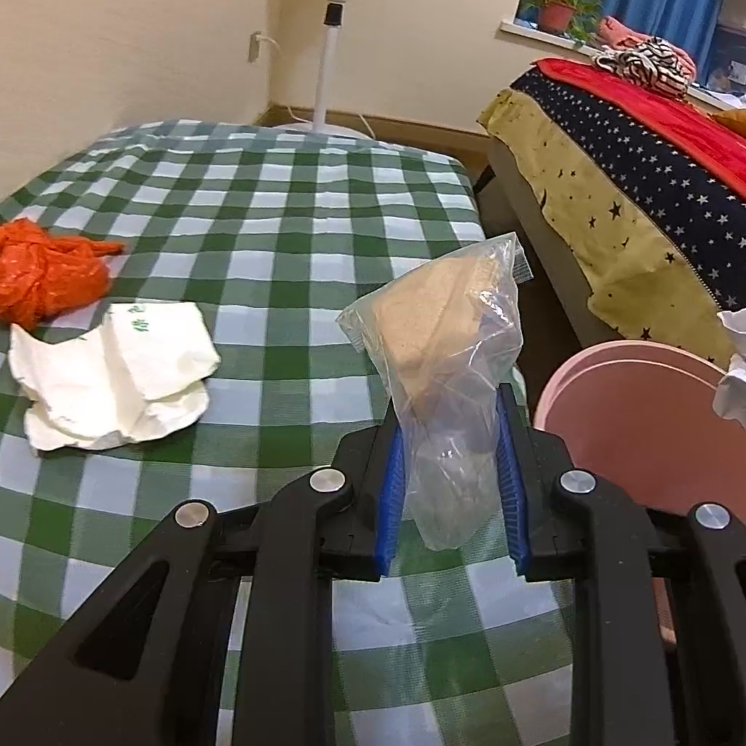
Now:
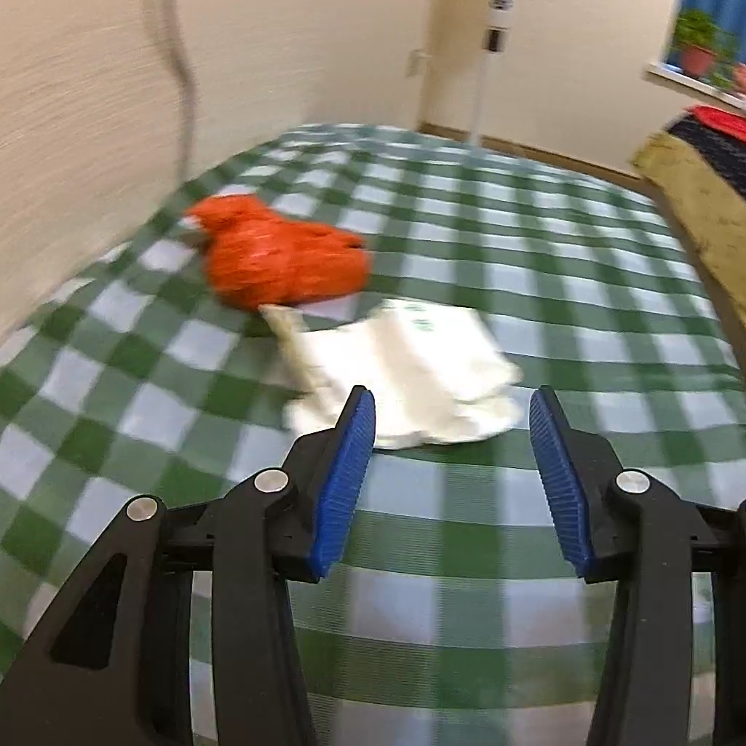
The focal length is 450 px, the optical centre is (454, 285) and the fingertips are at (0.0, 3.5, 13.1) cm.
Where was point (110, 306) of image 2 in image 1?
out of view
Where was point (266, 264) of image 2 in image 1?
[16, 286]
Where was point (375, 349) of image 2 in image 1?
[103, 354]
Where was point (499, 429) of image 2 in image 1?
[183, 426]
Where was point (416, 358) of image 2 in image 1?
[123, 360]
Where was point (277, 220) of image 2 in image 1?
[33, 241]
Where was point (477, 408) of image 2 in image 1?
[169, 405]
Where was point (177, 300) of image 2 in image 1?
out of view
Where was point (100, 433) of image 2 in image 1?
out of view
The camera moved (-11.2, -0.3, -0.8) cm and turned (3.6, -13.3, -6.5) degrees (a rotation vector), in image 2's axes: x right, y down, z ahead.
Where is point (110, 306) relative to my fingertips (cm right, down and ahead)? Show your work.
Match in image 1: out of view, so can't triangulate
Depth by eye ≈ 20.3 cm
Right of the camera ≈ -19.8 cm
Down from the camera ≈ 1.2 cm
From the fingertips = (right, down, depth) - fingertips = (-19.8, 1.2, 20.3) - (0.0, 3.5, 13.1) = (-19.8, -2.3, 7.2) cm
Would closing now pinch that exact spot? no
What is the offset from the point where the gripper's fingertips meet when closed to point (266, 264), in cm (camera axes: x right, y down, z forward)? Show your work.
Match in image 1: (16, 286)
Lens distortion: too large to triangulate
Depth by eye ≈ 23.7 cm
Right of the camera ≈ -10.6 cm
Down from the camera ≈ -1.2 cm
From the fingertips = (right, down, depth) - fingertips = (-10.6, -1.2, 23.7) - (0.0, 3.5, 13.1) = (-10.6, -4.7, 10.6) cm
Would closing now pinch that exact spot? no
